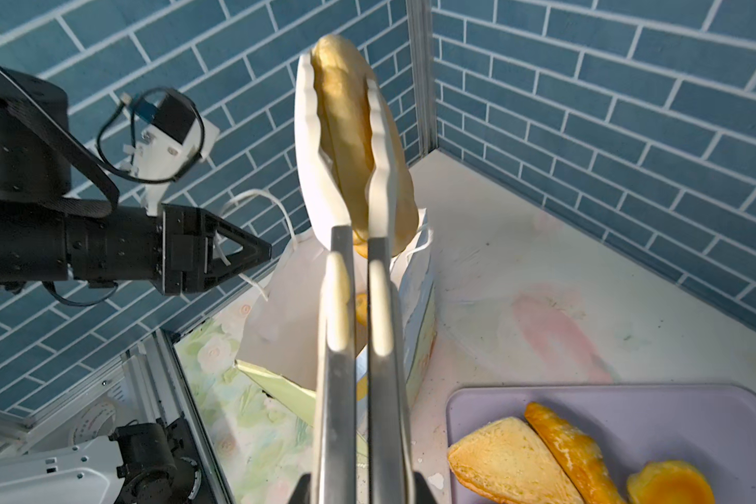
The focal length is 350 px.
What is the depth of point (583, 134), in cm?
54.5
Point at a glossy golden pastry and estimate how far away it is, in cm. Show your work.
Location: (574, 450)
Endpoints: (566, 472), (599, 448)
Size in the image = sqrt((599 - 566)**2 + (472 - 448)**2) = 41 px
Actual size ~ 4.6 cm
Distance from the camera = focal length * actual size / size in the image = 350 * 4.6 / 41 = 39.3 cm
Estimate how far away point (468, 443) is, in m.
0.453
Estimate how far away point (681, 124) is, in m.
0.435
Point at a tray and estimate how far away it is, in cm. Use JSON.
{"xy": [748, 463], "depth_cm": 41.0}
